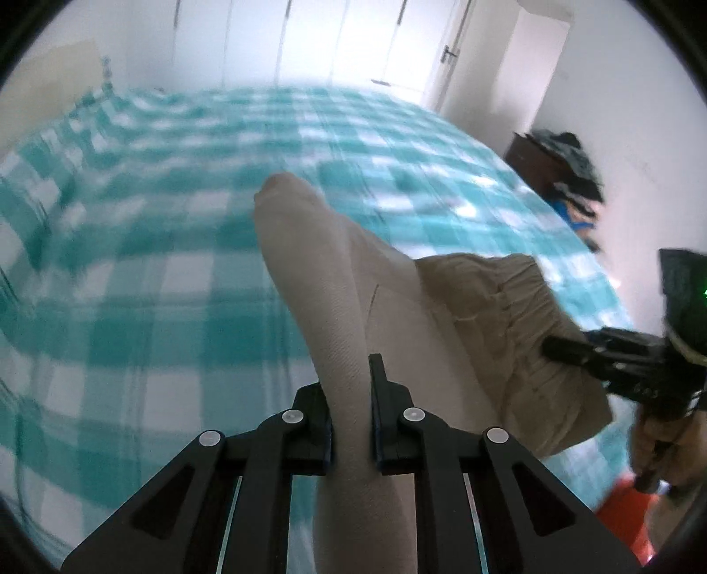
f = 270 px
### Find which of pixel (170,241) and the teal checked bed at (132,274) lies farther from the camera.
pixel (170,241)

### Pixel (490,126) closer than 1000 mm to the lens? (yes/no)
no

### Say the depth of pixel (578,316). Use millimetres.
431 mm

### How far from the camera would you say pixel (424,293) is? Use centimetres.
21.8 cm

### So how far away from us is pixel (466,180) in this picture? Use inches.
26.1 in

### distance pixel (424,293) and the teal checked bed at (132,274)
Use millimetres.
381 mm

